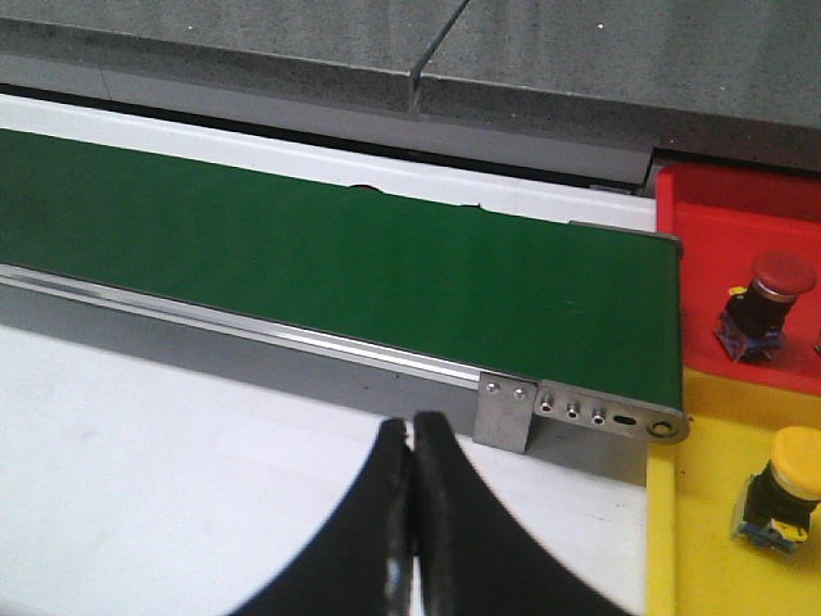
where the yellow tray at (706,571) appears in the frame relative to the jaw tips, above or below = below
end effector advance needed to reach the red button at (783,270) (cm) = 28.7
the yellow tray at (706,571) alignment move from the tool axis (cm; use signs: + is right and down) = (15.7, 18.9)
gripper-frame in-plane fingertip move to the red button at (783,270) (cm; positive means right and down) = (23.3, 5.7)
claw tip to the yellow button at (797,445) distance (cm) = 27.5
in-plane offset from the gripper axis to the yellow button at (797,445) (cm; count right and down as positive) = (18.7, 10.9)
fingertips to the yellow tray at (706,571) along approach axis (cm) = 17.1
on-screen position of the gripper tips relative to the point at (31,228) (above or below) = below
